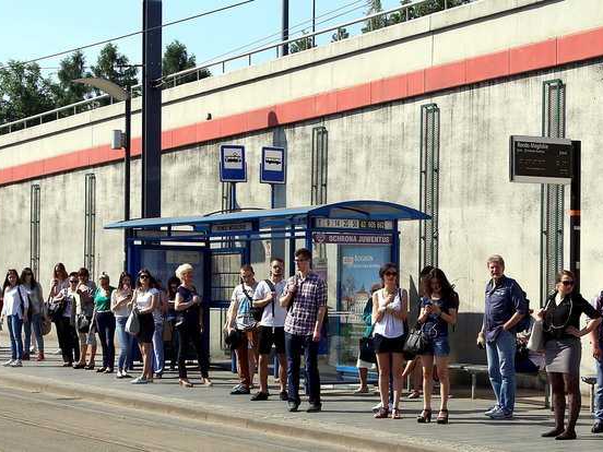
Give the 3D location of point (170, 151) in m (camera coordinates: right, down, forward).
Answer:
(-2.96, -1.69, 26.89)

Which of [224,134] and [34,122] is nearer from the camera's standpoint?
[224,134]

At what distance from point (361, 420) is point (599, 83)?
616cm

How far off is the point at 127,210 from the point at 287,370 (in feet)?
28.5

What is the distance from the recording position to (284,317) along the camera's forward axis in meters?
15.1

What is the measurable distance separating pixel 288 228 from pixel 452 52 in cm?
389

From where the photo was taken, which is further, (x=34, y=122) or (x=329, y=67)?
(x=34, y=122)

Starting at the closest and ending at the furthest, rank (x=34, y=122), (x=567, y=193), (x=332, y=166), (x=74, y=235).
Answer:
(x=567, y=193) < (x=332, y=166) < (x=74, y=235) < (x=34, y=122)

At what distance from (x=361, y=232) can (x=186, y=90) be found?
1089 cm

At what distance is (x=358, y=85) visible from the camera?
817 inches

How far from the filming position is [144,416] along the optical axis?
1448 cm

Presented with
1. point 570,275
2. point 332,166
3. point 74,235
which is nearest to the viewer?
point 570,275

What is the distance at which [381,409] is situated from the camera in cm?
1352

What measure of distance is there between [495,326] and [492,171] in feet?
15.3

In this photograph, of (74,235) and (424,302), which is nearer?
(424,302)

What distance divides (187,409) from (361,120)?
7.79 metres

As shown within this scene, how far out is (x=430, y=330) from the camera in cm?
1323

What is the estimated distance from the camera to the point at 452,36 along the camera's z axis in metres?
18.9

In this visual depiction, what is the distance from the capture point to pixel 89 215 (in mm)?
29785

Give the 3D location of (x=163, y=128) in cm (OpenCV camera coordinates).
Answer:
(-318, -225, 2734)

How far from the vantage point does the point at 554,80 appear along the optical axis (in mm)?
16877

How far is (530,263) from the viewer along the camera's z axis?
17.0 m

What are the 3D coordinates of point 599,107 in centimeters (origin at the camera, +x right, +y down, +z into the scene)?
(406, -162, 1619)
